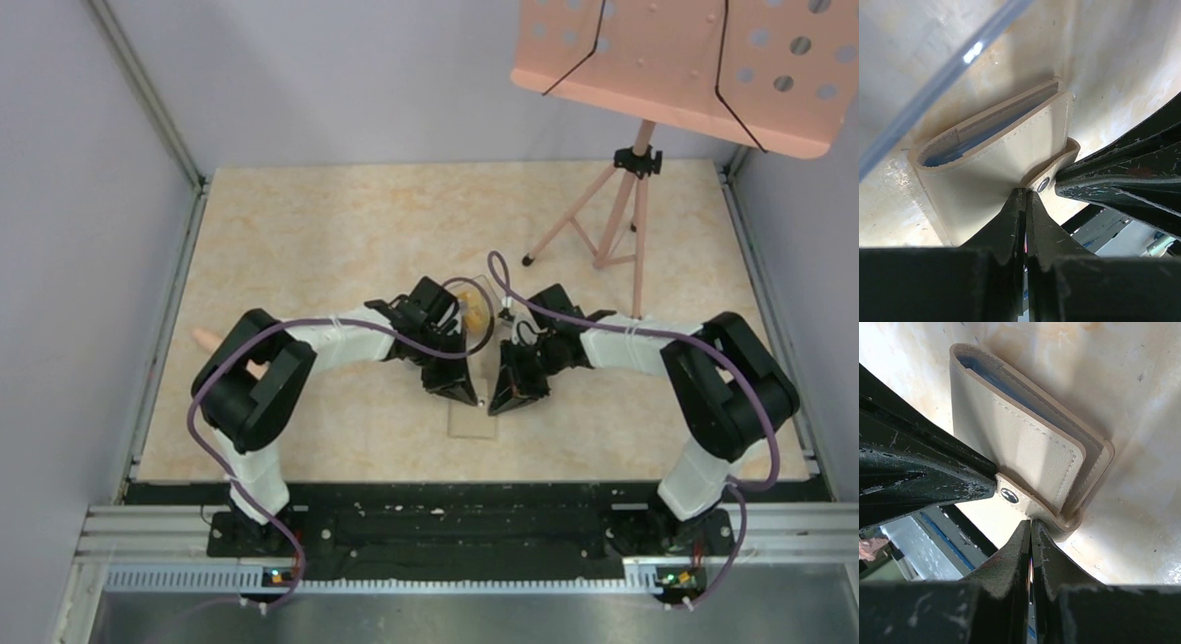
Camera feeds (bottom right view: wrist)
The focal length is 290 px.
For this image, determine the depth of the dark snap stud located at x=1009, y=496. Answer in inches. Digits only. 5.6
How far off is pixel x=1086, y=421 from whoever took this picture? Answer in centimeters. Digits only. 10.8
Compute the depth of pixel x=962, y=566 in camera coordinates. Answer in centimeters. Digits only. 36.6
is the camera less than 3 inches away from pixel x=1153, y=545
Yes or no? no
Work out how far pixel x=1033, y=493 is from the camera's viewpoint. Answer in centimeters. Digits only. 13.0
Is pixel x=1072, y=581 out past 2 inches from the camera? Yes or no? yes
